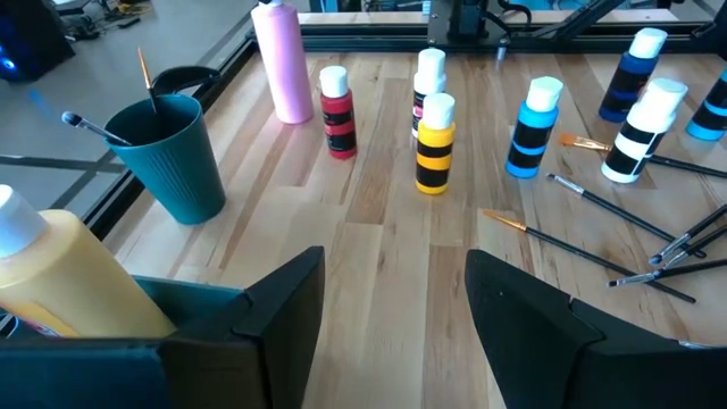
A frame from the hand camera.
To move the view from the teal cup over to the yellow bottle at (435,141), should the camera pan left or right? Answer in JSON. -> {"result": "right"}
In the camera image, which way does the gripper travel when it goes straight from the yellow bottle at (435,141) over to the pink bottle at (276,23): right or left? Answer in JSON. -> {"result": "left"}
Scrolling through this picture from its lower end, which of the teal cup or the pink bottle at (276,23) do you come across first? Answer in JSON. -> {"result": "the teal cup"}
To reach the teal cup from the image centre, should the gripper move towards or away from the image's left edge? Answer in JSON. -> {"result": "towards"}
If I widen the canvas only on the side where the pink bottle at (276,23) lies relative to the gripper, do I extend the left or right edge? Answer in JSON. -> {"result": "left"}
